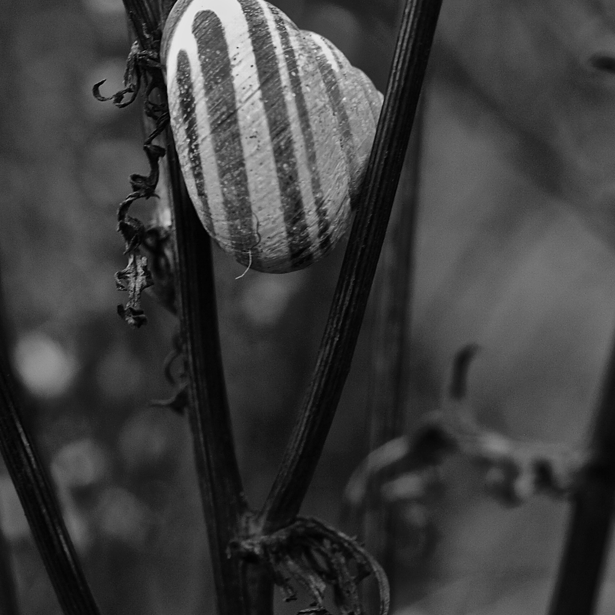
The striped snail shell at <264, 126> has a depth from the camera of 131 mm.
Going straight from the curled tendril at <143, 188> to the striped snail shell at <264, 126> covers 9 mm.
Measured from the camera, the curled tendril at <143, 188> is 132 mm away.
